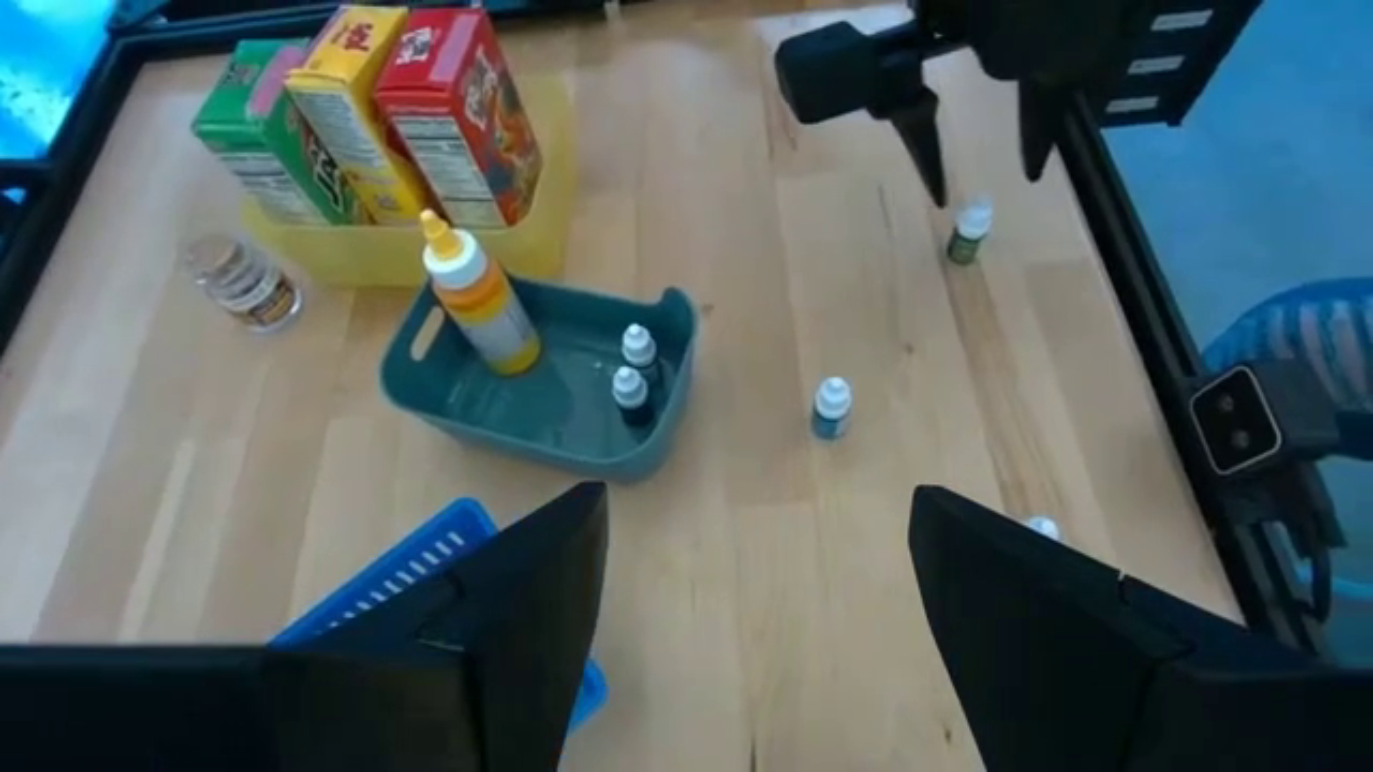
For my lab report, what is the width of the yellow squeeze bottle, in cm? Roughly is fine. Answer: 4 cm
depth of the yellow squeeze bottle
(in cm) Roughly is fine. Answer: 35 cm
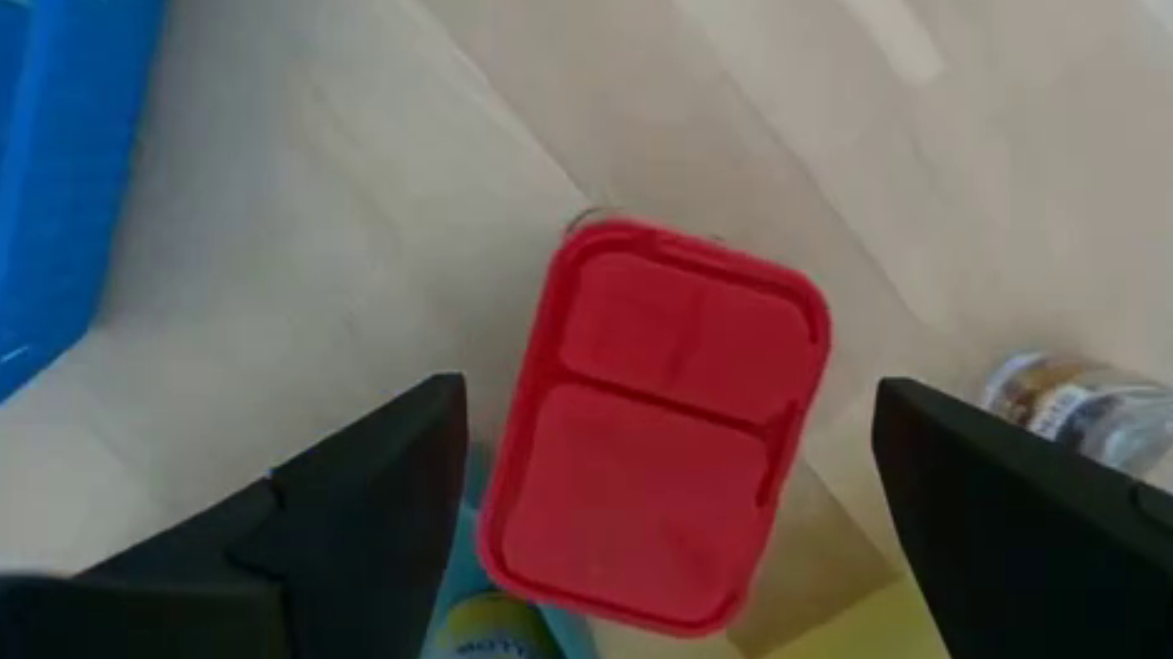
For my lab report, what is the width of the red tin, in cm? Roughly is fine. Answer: 5 cm
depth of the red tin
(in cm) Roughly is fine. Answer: 13 cm
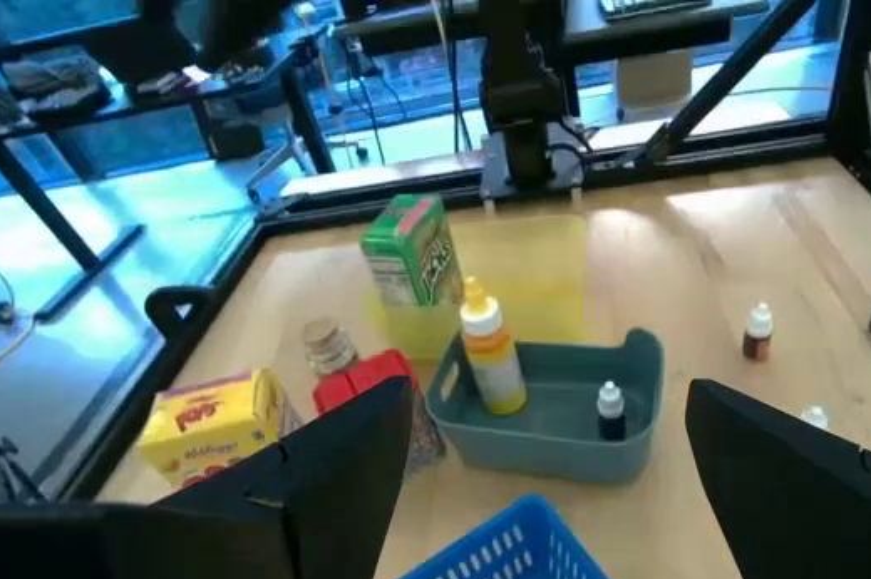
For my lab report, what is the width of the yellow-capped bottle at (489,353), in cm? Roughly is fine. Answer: 3 cm
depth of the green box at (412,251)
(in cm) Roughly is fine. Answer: 43 cm
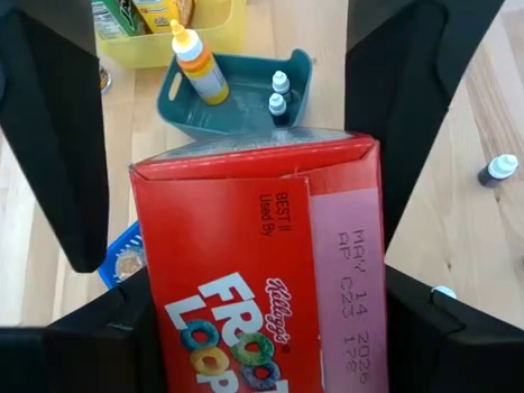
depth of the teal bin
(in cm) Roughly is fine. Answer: 44 cm
